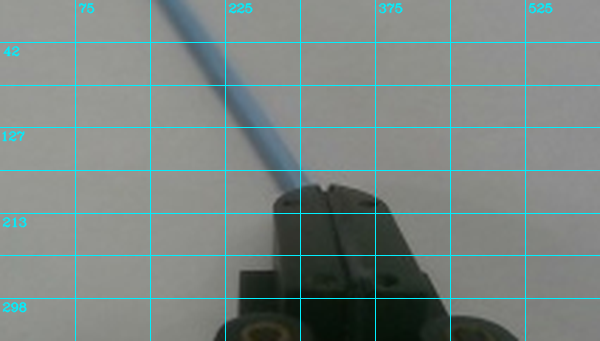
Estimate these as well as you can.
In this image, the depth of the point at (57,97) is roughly 13.4 cm.
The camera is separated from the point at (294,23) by 13.5 cm.
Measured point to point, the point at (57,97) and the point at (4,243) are 3.4 cm apart.
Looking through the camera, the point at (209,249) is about 11.7 cm away.
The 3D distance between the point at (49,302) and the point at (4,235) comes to 1.8 cm.
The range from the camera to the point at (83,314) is 11.4 cm.
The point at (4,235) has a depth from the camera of 12.2 cm.
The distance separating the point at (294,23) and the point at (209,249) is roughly 5.3 cm.
